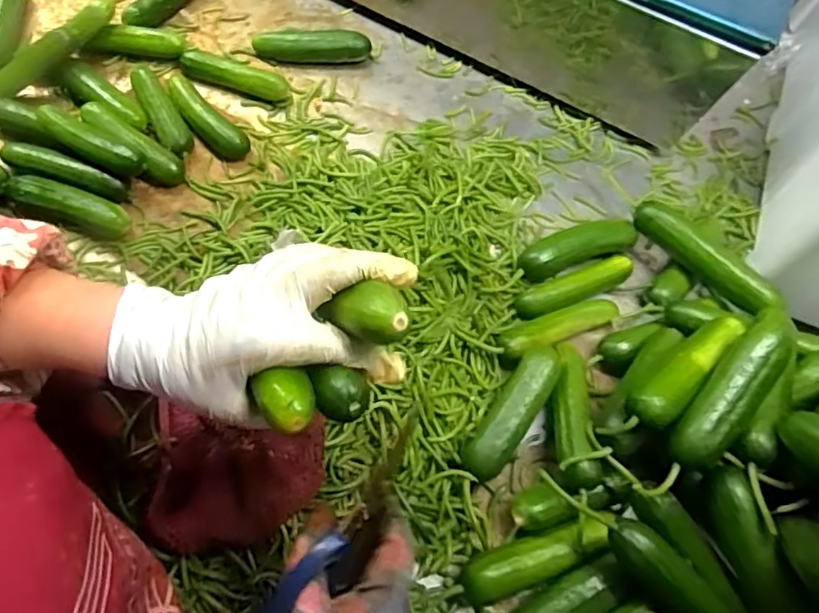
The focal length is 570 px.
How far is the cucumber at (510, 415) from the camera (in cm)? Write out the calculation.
Opposite edges: (555, 349), (472, 476)
Real size ≈ 12.3 cm
Size in the image = sqrt((555 - 472)^2 + (476 - 349)^2) = 152 px
Depth = focal length * real size / size in the image = 570 * 12.3 / 152 = 46.1 cm
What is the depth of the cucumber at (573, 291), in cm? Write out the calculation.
Opposite edges: (514, 309), (633, 264)
Real size ≈ 11.7 cm
Size in the image = sqrt((633 - 514)^2 + (309 - 264)^2) = 127 px
Depth = focal length * real size / size in the image = 570 * 11.7 / 127 = 52.5 cm
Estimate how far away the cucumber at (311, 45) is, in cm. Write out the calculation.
Opposite edges: (251, 47), (372, 47)
Real size ≈ 14.0 cm
Size in the image = 372 - 251 = 121 px
Depth = focal length * real size / size in the image = 570 * 14.0 / 121 = 66.0 cm
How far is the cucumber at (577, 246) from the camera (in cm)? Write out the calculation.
Opposite edges: (518, 266), (633, 227)
Real size ≈ 11.6 cm
Size in the image = sqrt((633 - 518)^2 + (266 - 227)^2) = 121 px
Depth = focal length * real size / size in the image = 570 * 11.6 / 121 = 54.6 cm
